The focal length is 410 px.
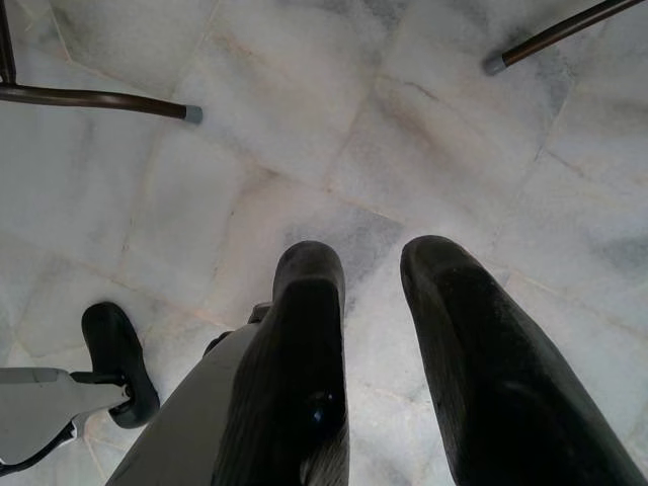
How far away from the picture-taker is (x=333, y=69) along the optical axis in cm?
64.2

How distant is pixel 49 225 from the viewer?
646mm

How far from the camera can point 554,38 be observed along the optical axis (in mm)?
573

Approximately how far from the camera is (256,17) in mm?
642

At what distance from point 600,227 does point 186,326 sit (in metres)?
0.669

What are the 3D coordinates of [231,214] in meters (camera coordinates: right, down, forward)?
(-0.150, -0.041, 0.642)

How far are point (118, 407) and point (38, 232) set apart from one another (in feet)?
1.011

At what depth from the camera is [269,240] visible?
25.27 inches

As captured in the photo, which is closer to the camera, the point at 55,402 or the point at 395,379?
the point at 55,402

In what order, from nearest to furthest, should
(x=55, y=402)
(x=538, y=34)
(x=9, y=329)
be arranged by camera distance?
(x=55, y=402) → (x=538, y=34) → (x=9, y=329)

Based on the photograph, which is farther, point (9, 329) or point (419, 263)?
point (9, 329)

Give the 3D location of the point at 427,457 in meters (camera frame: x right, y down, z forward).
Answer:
(0.158, 0.338, 0.633)

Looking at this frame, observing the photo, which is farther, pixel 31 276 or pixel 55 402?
pixel 31 276

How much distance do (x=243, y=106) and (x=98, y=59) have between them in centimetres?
24.4

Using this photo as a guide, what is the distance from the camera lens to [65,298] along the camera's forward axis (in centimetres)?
64.7

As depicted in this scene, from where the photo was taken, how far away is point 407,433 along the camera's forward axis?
2.082 feet

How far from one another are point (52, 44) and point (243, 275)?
48.0 cm

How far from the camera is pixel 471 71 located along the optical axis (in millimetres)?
638

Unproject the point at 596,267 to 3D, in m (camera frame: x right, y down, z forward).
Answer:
(0.423, 0.043, 0.636)

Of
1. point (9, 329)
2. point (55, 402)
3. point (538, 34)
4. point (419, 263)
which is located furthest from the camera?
point (9, 329)

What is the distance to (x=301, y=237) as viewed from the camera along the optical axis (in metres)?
0.641

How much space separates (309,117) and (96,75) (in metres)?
0.345

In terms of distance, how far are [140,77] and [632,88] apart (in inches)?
30.46
